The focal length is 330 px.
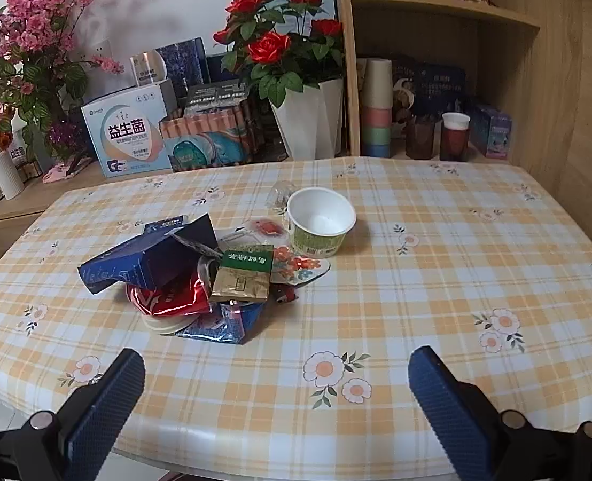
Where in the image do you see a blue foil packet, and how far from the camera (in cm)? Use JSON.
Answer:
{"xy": [224, 326], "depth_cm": 33.2}

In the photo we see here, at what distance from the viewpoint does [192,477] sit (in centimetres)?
41.3

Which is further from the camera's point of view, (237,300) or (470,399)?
(237,300)

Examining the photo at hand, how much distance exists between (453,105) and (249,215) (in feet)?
2.31

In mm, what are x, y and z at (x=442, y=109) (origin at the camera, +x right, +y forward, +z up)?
(425, 832, 381)

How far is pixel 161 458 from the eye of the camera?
0.770ft

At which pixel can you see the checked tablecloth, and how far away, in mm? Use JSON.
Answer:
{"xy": [465, 292], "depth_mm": 353}

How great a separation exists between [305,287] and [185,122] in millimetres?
503

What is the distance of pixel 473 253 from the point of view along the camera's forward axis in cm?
40.6

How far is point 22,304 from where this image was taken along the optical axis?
0.40 m

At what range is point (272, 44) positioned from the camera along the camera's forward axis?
1.666ft

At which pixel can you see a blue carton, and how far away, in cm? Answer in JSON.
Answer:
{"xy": [149, 260], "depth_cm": 29.3}

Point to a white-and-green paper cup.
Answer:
(320,225)

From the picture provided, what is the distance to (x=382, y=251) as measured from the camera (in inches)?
16.84

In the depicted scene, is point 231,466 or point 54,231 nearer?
point 231,466

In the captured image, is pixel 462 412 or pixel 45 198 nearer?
pixel 462 412

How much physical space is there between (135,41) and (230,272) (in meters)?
1.00

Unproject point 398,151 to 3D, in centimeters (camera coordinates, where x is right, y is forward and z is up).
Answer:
(25.1, 75.6, 21.8)

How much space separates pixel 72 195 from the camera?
726mm

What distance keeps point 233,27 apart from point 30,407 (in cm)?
71.4

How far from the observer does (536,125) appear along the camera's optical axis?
564 mm

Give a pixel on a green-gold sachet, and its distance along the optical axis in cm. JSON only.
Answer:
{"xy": [243, 278], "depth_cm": 32.8}
